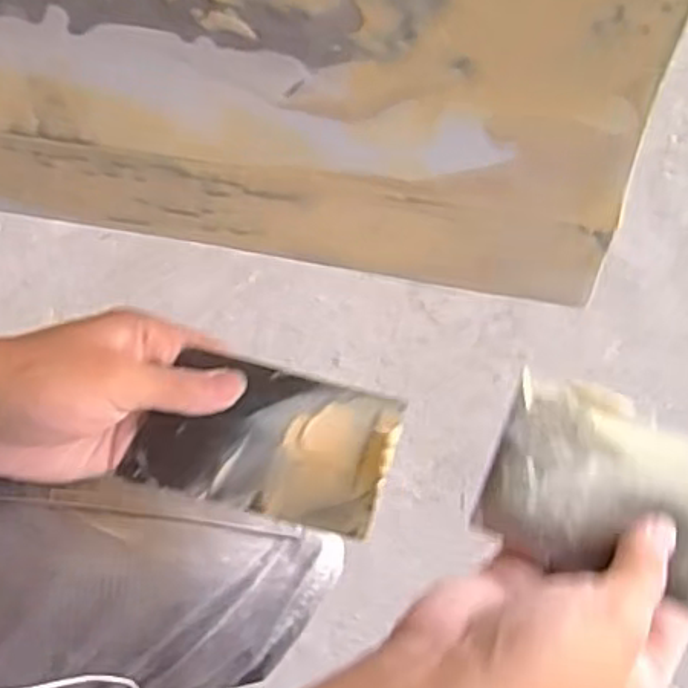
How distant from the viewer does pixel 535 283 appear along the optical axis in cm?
47.0

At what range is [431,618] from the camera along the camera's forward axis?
309mm

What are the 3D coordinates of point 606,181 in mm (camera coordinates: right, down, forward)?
(106, -65, 378)

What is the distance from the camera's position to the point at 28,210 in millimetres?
510

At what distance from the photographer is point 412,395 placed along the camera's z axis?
0.805 m

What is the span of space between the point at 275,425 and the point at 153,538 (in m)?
0.103

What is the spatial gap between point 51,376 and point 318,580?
23.3 cm

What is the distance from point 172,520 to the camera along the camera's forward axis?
46.8 cm

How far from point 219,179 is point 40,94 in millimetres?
88

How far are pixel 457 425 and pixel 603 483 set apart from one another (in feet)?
1.388

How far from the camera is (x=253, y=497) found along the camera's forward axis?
422 mm

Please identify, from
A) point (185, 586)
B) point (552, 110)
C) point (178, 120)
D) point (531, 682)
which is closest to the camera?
point (531, 682)

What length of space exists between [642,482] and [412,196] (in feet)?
0.518

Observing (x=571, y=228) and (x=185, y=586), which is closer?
(x=571, y=228)

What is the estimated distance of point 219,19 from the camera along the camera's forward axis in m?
0.349

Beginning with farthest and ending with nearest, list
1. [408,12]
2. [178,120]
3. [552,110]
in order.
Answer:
[178,120]
[552,110]
[408,12]

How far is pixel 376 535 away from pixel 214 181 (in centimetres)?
41.2

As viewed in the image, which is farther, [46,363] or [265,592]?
[265,592]

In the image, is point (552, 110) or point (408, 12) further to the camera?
point (552, 110)

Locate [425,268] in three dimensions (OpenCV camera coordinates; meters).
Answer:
(0.043, -0.039, 0.478)

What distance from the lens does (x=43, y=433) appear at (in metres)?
0.369

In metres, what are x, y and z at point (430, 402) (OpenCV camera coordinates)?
(0.077, 0.055, 0.800)

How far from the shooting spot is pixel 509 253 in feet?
1.450
